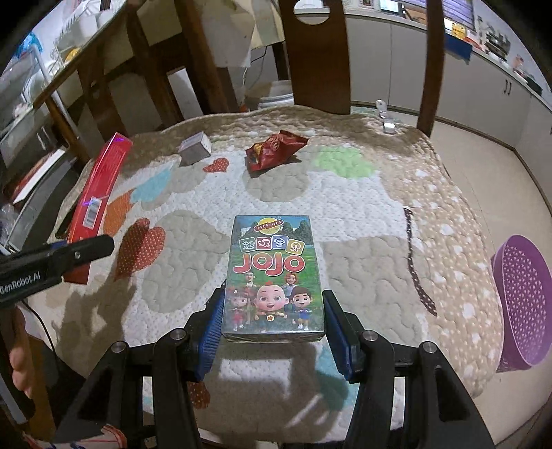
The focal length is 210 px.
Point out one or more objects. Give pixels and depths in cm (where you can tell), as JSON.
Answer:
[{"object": "cover", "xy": [362, 259], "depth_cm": 18.3}, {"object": "red box", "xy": [98, 193], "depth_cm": 12.9}, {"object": "snack wrapper", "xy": [274, 150], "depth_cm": 26.4}, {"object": "cartoon box", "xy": [273, 272], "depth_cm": 11.8}, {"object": "purple basket", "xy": [524, 304]}]

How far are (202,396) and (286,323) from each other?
121mm

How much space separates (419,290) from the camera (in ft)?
0.50

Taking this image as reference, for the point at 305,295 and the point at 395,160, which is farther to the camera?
the point at 395,160

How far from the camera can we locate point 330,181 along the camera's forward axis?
0.810 feet

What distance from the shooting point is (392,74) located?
36.79 inches

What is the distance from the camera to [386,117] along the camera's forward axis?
316 mm

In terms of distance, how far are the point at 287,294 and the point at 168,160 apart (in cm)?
37.5

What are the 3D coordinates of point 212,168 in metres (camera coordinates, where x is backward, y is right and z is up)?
(-0.307, -0.092, 0.109)

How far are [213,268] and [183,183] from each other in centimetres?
16.6

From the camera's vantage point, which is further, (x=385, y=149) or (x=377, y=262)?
(x=385, y=149)

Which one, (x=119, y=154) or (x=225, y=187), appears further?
(x=225, y=187)

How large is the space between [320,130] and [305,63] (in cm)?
11.8

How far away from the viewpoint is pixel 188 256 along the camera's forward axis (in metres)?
0.22

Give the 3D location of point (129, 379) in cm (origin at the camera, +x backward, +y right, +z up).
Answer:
(-5.0, -5.0, -5.0)

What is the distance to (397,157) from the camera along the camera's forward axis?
25.7 centimetres

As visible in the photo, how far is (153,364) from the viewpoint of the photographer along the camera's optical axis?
5.5cm

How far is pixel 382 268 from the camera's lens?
17.4 cm
